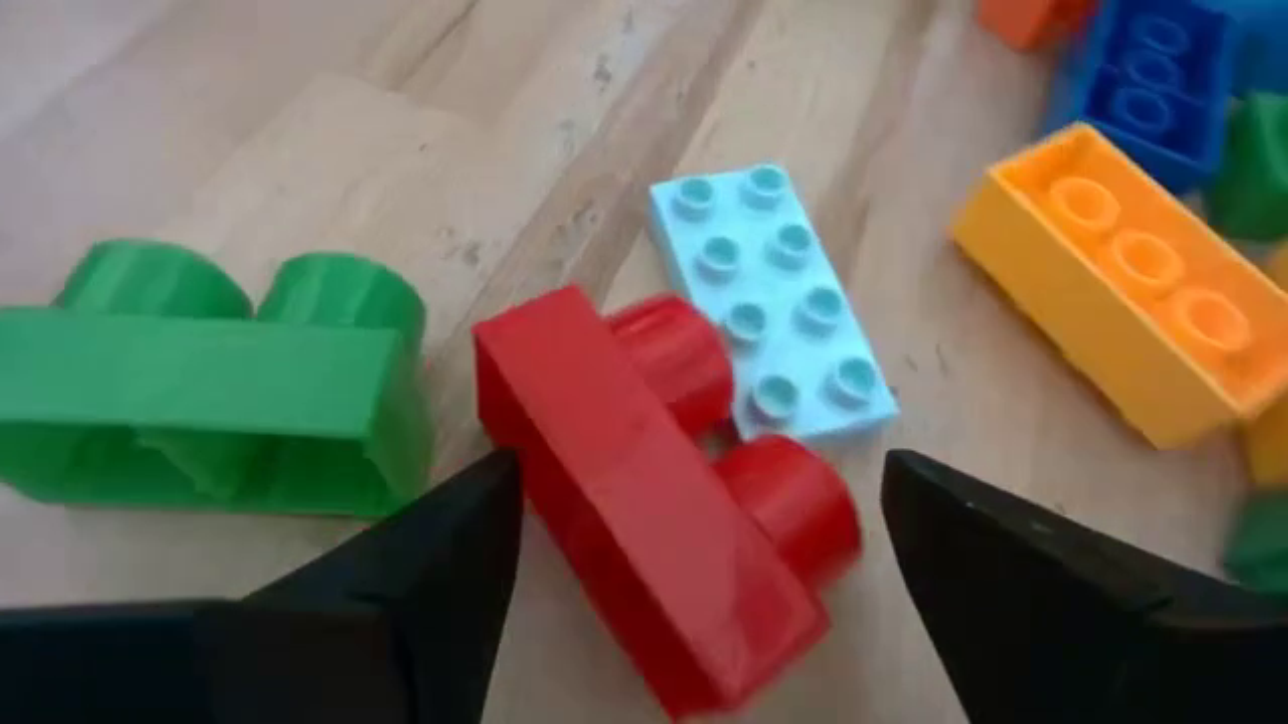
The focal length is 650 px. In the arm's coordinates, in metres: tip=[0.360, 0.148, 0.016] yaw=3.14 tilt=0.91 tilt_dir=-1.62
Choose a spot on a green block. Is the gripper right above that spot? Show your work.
Green block: at (212, 393)
Where the gripper would land: (714, 476)
Gap right in the picture ≈ -0.074 m
Gap up in the picture ≈ 0.003 m
Picture right, in the arm's axes = (cos(yaw), sin(yaw)) = (cos(3.14), sin(3.14)) = (-1.000, 0.002)
Picture up, in the arm's axes = (-sin(yaw), cos(yaw)) = (-0.002, -1.000)
Move = gap right * picture right + gap up * picture up = -0.074 * (-1.000, 0.002) + 0.003 * (-0.002, -1.000) = (0.074, -0.003) m
New position = tip + move = (0.360, 0.148) + (0.074, -0.003) = (0.434, 0.145) m
Distance to move = sqrt(0.074^2 + (-0.003)^2) = 0.074 m
Lined up (within 0.02 m)? 0.074 >= 0.02, so no
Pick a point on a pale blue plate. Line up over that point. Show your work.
Pale blue plate: at (775, 302)
Where the gripper would land: (714, 476)
Gap right in the picture ≈ 0.016 m
Gap up in the picture ≈ 0.039 m
Picture right, in the arm's axes = (cos(yaw), sin(yaw)) = (cos(3.14), sin(3.14)) = (-1.000, 0.002)
Picture up, in the arm's axes = (-sin(yaw), cos(yaw)) = (-0.002, -1.000)
Move = gap right * picture right + gap up * picture up = 0.016 * (-1.000, 0.002) + 0.039 * (-0.002, -1.000) = (-0.016, -0.039) m
New position = tip + move = (0.360, 0.148) + (-0.016, -0.039) = (0.344, 0.109) m
Distance to move = sqrt((-0.016)^2 + (-0.039)^2) = 0.042 m
Lined up before the move (within 0.02 m)? 0.042 >= 0.02, so no
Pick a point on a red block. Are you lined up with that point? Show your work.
Red block: at (655, 505)
Where the gripper would land: (714, 476)
Gap right in the picture ≈ -0.011 m
Gap up in the picture ≈ -0.010 m
Picture right, in the arm's axes = (cos(yaw), sin(yaw)) = (cos(3.14), sin(3.14)) = (-1.000, 0.002)
Picture up, in the arm's axes = (-sin(yaw), cos(yaw)) = (-0.002, -1.000)
Move = gap right * picture right + gap up * picture up = -0.011 * (-1.000, 0.002) + (-0.010) * (-0.002, -1.000) = (0.011, 0.010) m
New position = tip + move = (0.360, 0.148) + (0.011, 0.010) = (0.371, 0.158) m
Distance to move = sqrt(0.011^2 + 0.010^2) = 0.015 m
Lined up (within 0.02 m)? 0.015 < 0.02, so yes
